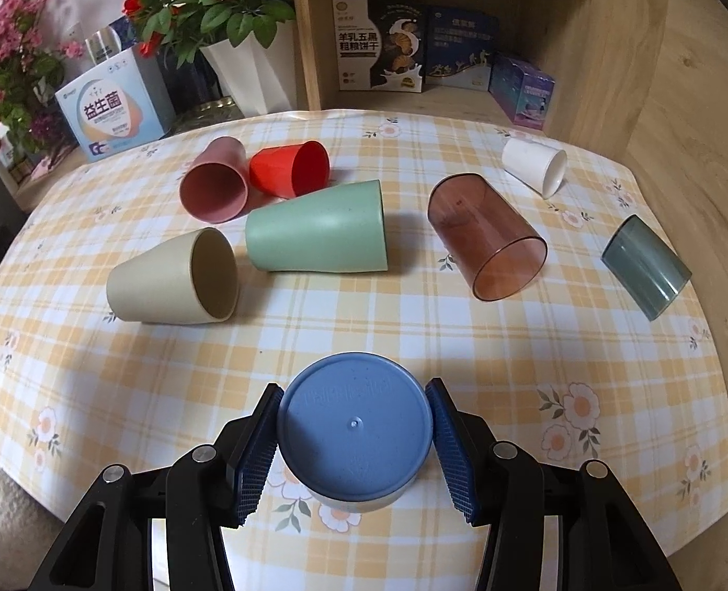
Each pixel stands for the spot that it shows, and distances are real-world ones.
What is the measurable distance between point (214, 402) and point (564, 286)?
12.37 inches

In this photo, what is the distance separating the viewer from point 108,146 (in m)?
0.53

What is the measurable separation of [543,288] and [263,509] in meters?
0.28

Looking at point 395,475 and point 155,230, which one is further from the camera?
point 155,230

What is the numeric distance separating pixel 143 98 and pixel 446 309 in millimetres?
693

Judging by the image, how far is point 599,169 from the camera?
1.283ft

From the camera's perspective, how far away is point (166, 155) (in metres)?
0.43

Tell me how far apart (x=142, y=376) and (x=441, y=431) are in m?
0.24

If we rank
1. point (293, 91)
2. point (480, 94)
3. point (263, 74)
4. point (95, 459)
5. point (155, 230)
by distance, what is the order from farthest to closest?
point (480, 94), point (293, 91), point (263, 74), point (155, 230), point (95, 459)

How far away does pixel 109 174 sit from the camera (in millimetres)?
428

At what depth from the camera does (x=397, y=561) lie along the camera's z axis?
0.481 feet

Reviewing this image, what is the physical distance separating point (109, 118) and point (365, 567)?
863mm

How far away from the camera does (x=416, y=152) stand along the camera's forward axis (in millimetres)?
385

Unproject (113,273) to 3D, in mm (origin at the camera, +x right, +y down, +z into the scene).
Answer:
(-210, -22, 212)

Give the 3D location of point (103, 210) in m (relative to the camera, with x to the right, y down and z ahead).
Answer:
(-0.392, -0.136, 0.361)

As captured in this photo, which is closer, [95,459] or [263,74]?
[95,459]

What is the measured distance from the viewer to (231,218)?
317 mm

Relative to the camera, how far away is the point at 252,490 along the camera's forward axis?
0.230 ft

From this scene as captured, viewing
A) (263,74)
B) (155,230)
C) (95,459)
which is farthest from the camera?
(263,74)

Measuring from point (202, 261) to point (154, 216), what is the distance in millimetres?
194

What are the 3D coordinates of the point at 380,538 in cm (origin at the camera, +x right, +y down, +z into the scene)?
(1.2, 14.7, 15.6)

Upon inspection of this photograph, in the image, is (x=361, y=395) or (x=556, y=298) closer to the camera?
(x=361, y=395)

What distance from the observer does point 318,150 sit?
0.30 metres
